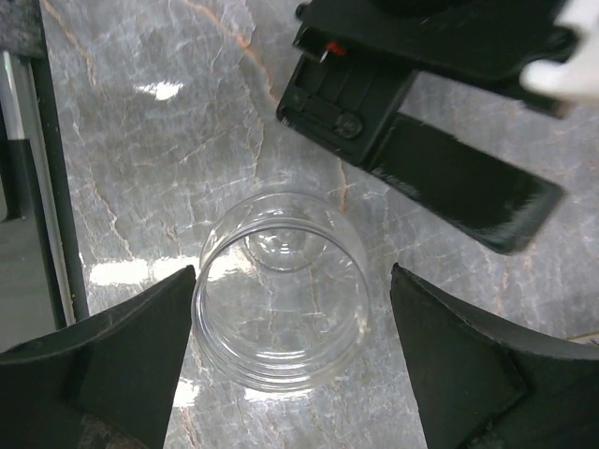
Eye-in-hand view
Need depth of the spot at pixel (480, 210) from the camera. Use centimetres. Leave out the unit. 9.7
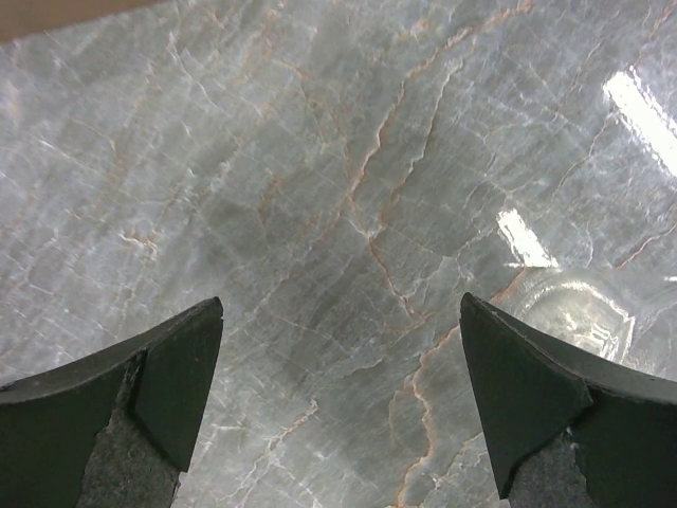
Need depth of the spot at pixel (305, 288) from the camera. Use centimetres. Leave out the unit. 20.9
